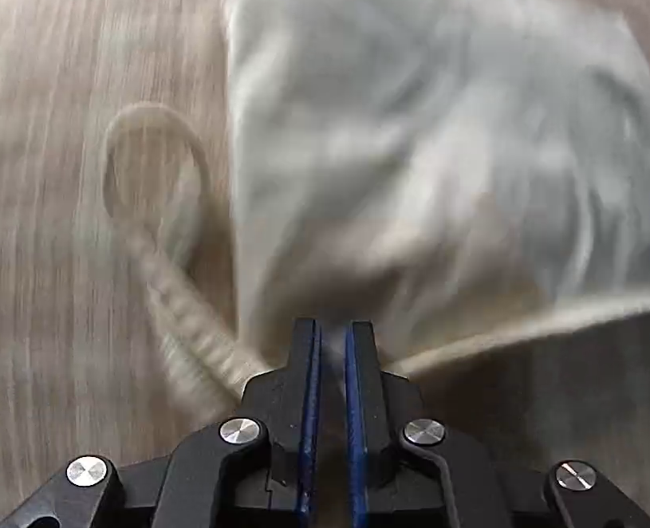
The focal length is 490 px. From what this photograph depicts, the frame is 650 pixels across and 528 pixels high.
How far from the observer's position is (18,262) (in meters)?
0.12

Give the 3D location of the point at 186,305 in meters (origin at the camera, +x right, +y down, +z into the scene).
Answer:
(-0.037, 0.011, 0.126)

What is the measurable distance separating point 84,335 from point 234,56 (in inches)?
3.73

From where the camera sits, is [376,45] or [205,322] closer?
[205,322]

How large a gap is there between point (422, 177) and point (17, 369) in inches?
5.14

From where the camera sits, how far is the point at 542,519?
0.07 m

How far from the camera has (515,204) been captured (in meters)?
0.14

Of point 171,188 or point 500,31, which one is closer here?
point 171,188

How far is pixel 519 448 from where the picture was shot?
0.495ft

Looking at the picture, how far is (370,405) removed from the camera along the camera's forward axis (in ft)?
0.30

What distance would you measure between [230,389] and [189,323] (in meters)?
0.02

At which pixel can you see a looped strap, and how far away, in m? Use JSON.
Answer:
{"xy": [155, 162], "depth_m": 0.139}

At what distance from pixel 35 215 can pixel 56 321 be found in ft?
0.10

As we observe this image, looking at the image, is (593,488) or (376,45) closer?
(593,488)

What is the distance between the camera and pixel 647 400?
167mm

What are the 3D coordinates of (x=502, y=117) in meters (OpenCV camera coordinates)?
(0.061, -0.049, 0.154)

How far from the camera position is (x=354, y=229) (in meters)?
0.13

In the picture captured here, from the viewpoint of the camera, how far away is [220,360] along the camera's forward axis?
12.2 centimetres
